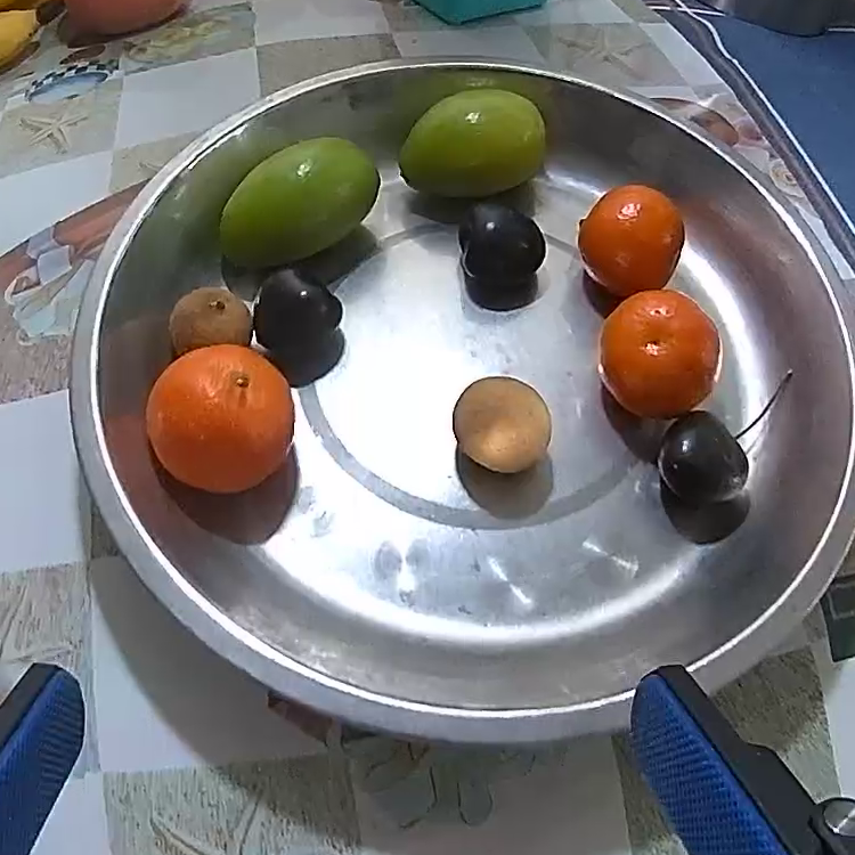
Depth estimate for the orange located at (219, 410), please. Roughly is fine.
=> 17 centimetres.
the orange located at (219, 410), width
Roughly is fine.
=> 4 centimetres.
Any idea how far the small brown fruit located at (206, 318) is from the round metal tray located at (397, 586)? Roughly is fine.
=> 9 centimetres.
